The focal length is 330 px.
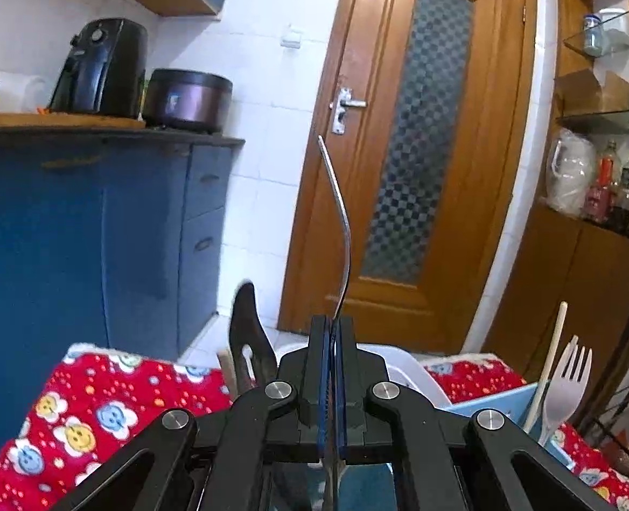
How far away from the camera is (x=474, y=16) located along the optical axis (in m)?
1.00

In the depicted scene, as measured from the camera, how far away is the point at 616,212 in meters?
0.70

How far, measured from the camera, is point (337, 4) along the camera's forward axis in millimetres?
1054

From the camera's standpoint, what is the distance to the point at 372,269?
1.35 m

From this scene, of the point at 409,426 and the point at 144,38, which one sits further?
the point at 144,38

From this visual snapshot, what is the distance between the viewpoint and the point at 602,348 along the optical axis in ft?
1.95

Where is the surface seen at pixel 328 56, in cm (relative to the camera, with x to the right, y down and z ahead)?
(4.3, -75.9, 111.0)

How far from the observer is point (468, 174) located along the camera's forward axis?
1203 millimetres

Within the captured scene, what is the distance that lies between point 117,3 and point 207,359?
1.40 m

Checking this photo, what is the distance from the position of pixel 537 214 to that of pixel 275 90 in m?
1.12

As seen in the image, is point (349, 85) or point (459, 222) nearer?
point (349, 85)

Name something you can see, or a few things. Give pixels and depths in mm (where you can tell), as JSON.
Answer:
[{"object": "wooden door", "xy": [423, 127], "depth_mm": 1170}, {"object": "metal fork", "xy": [347, 244]}, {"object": "blue utensil holder", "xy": [515, 404], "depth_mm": 163}, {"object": "white plastic fork", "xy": [571, 386], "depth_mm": 150}, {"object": "chopstick", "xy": [547, 362]}, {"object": "air fryer", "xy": [100, 68], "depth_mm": 593}]

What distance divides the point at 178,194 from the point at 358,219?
0.69 m

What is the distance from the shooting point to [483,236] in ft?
4.16

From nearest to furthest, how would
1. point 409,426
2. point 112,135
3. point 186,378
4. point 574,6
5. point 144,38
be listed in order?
1. point 409,426
2. point 186,378
3. point 112,135
4. point 144,38
5. point 574,6

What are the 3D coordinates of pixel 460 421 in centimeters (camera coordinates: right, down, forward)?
(3.5, 4.1, 6.9)

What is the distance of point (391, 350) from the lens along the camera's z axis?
0.29 m

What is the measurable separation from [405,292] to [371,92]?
32.36 inches
